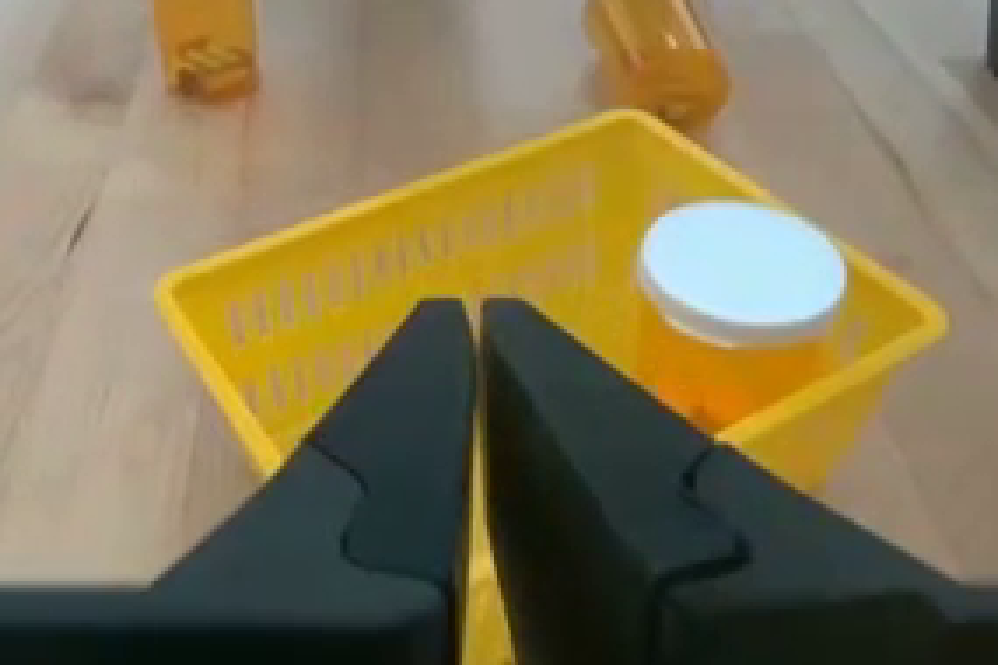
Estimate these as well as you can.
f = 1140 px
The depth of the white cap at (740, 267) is 26.1 centimeters.
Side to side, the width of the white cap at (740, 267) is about 4.6 centimeters.
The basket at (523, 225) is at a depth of 32.8 centimeters.
